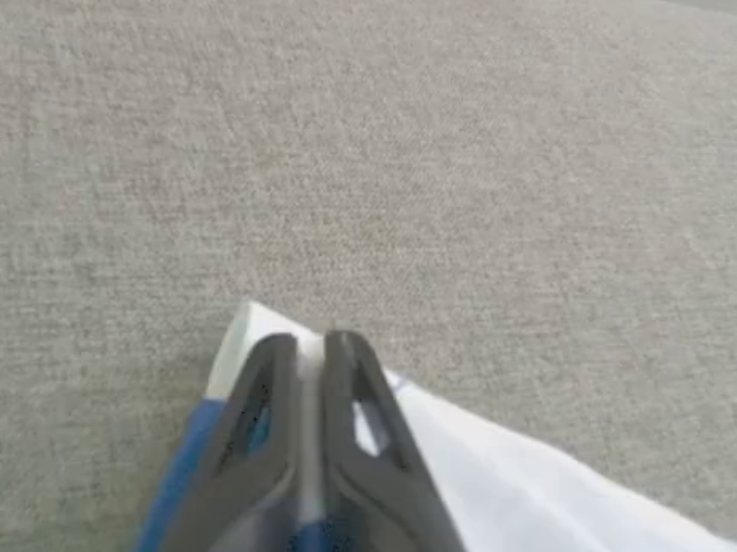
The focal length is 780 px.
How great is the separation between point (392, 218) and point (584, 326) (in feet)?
0.153

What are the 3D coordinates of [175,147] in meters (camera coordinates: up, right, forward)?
(0.024, -0.035, 0.140)

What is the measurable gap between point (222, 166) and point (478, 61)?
8.0 cm

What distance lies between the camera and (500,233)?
0.169m

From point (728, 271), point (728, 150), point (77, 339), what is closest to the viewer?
point (77, 339)

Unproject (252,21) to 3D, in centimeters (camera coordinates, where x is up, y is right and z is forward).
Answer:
(5.4, -2.5, 16.6)

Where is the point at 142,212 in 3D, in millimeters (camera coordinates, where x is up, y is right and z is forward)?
(11, -39, 130)

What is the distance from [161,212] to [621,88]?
13.9cm

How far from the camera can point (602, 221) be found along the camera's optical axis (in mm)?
187

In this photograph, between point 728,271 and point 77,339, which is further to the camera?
point 728,271

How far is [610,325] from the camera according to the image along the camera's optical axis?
17.1 centimetres

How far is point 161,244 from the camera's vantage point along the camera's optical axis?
5.07 inches

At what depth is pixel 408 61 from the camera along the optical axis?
0.599 feet

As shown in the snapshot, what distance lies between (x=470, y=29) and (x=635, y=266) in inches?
2.78

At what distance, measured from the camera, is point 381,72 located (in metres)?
0.177

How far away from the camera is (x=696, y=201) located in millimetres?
209

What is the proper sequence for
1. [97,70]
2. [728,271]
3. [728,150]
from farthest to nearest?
[728,150], [728,271], [97,70]

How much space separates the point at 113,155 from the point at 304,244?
3.7 cm

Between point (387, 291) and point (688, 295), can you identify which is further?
point (688, 295)

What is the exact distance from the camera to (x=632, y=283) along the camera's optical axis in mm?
181

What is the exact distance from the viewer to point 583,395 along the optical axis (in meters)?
0.158

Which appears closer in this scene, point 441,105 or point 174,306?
point 174,306
